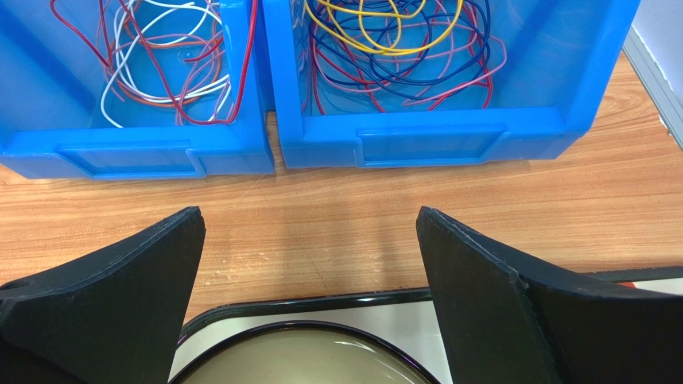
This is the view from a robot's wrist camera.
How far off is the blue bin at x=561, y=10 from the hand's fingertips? 16.0 centimeters
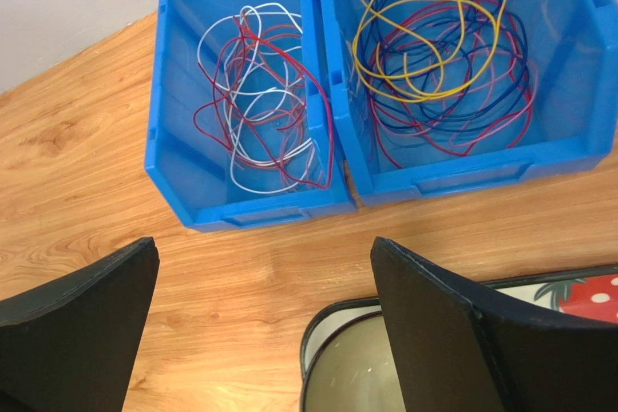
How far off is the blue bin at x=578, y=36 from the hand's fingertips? 22.1 centimeters
